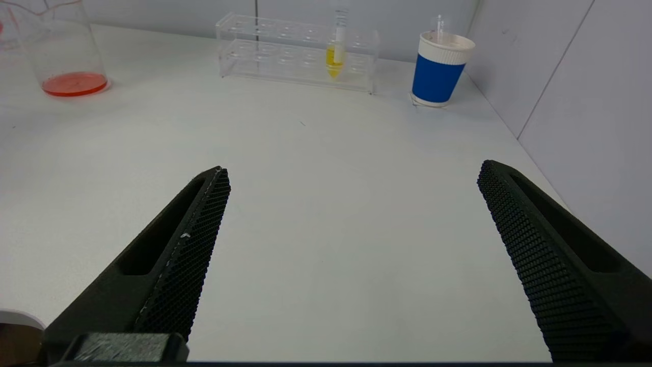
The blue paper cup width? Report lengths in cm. 6.3 cm
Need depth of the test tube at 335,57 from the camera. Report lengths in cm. 49.4 cm
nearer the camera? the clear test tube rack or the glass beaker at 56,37 The glass beaker
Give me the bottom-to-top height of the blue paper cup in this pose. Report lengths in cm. 8.9 cm
